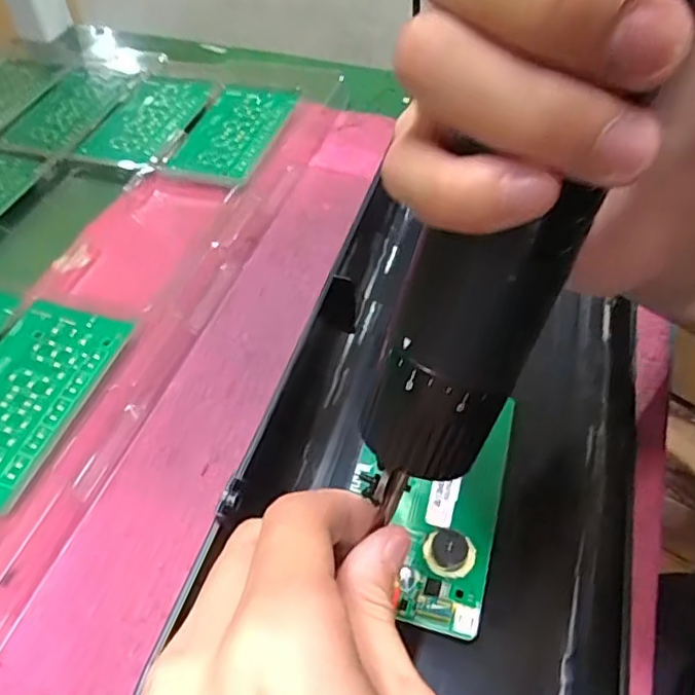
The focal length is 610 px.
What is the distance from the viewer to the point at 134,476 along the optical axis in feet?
0.888

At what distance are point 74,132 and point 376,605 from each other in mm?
414

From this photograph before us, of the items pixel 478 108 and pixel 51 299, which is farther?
pixel 51 299

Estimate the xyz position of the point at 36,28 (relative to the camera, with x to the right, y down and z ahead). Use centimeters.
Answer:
(-28.6, -29.3, 56.4)

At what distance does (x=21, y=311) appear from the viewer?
1.066 ft

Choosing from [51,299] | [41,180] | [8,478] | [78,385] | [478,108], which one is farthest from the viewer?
[41,180]

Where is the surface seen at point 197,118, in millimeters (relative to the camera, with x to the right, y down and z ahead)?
(-109, -167, 448)

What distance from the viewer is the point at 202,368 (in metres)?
0.310

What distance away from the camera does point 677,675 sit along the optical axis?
1.258ft

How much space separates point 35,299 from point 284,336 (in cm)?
13.4

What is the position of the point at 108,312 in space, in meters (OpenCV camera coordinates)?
(-0.125, -0.019, 0.321)

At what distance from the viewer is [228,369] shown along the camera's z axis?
12.20 inches

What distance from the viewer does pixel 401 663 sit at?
15.4 centimetres

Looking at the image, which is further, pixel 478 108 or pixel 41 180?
pixel 41 180

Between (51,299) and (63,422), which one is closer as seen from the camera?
(63,422)

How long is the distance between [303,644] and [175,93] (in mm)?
447

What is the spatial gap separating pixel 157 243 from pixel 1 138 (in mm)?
177

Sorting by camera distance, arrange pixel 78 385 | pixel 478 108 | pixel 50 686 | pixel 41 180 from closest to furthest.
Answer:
pixel 478 108 → pixel 50 686 → pixel 78 385 → pixel 41 180

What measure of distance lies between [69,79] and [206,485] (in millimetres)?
387

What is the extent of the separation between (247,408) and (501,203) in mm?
203

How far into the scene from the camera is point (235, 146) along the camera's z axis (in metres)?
0.418

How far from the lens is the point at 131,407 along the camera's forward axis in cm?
29.2

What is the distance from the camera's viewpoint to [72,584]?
0.789 feet
